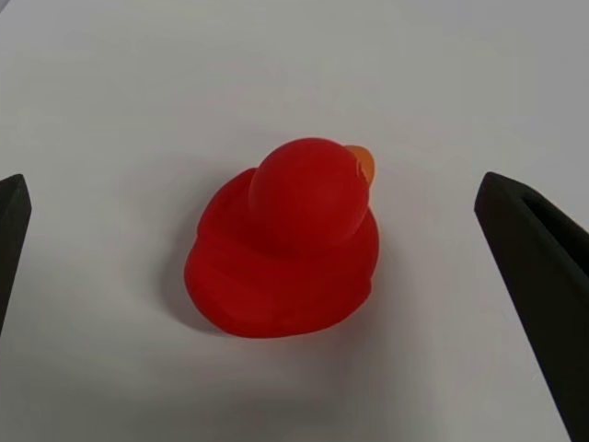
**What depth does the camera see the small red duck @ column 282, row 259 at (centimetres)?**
14.1 cm

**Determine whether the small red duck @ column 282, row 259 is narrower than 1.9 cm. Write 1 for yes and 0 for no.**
0

